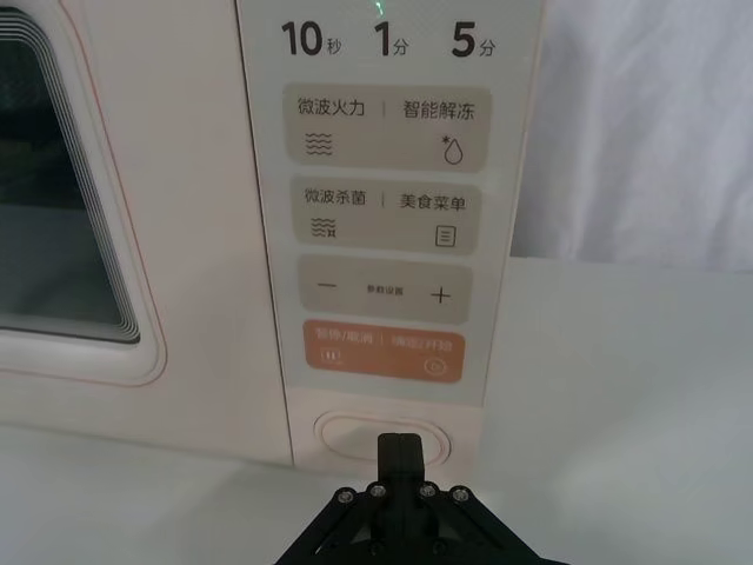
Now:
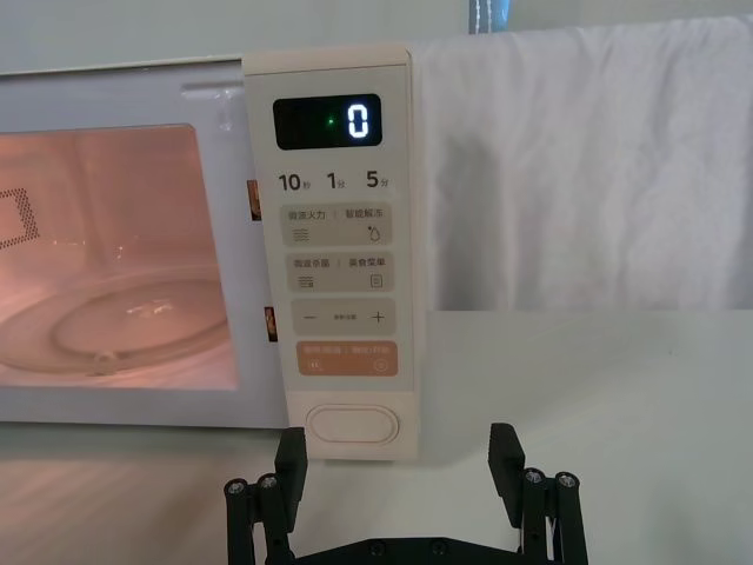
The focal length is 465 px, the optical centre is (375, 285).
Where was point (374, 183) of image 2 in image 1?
[467, 48]
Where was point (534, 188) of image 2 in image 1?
[632, 104]
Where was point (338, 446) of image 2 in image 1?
[358, 462]
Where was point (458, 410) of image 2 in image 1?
[519, 403]
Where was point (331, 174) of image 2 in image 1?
[383, 26]
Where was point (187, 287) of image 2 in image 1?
hidden
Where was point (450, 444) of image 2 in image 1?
[510, 457]
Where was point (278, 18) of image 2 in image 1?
out of view
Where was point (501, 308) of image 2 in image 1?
[562, 256]
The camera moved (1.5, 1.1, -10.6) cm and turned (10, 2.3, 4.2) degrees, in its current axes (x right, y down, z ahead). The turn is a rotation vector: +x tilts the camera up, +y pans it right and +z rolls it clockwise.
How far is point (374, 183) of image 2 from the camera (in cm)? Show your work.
Match in image 1: (467, 48)
Lens distortion: small
Corrected for the turn = (467, 48) rotated by (-10, -2.3, -4.2) degrees = (429, 139)
Shift in x = 429 - 374 = 55 px
Pixels from centre = 429 - 375 = 54 px
Depth = (focal length × move right - pixels from centre × move ahead) / shift = (465 × 1.5 - 54 × (-10.6)) / 55 = (697.5 - (-572.4)) / 55 = 1269.9 / 55 = 23.1 cm
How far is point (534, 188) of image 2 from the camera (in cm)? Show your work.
Match in image 1: (632, 104)
Lens distortion: small
Corrected for the turn = (632, 104) rotated by (-10, -2.3, -4.2) degrees = (586, 179)
Shift in x = 586 - 534 = 52 px
Pixels from centre = 586 - 375 = 211 px
Depth = (focal length × move right - pixels from centre × move ahead) / shift = (465 × 1.5 - 211 × (-10.6)) / 52 = (697.5 - (-2236.6)) / 52 = 2934.1 / 52 = 56.4 cm
